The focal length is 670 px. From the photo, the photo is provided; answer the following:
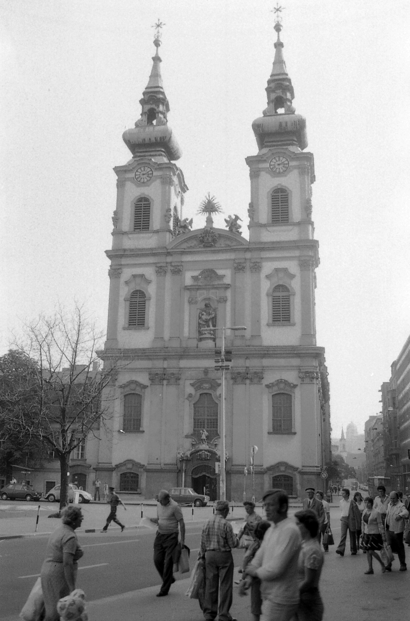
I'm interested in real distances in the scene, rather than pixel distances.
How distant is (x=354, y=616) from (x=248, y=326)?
39.9m

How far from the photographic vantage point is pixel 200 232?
2020 inches

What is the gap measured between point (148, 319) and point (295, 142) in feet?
61.8

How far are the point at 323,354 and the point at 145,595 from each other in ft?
131

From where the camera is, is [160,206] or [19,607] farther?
[160,206]

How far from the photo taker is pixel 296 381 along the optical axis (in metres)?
47.0

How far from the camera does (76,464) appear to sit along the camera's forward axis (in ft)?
166

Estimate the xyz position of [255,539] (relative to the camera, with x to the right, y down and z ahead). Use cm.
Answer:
(72, 329, 955)

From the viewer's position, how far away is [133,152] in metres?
57.8

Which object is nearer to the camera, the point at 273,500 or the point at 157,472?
the point at 273,500

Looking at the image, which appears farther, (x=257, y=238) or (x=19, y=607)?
(x=257, y=238)

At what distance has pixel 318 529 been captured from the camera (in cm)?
673

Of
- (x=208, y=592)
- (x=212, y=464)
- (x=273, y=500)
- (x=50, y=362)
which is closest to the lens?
(x=273, y=500)

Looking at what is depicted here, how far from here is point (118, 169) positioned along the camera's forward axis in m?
55.9

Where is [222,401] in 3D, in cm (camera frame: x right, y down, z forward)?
(92, 479, 3503)

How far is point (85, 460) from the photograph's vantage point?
165 ft

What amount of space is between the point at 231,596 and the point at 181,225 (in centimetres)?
4696

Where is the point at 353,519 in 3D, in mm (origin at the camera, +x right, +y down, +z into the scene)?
(3538, 4992, 15938)

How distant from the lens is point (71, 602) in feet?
19.1

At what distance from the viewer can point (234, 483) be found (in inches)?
1793

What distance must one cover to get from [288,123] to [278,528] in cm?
5166

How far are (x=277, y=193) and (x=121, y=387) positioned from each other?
62.8 ft

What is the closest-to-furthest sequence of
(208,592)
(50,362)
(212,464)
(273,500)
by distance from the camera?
(273,500) < (208,592) < (50,362) < (212,464)
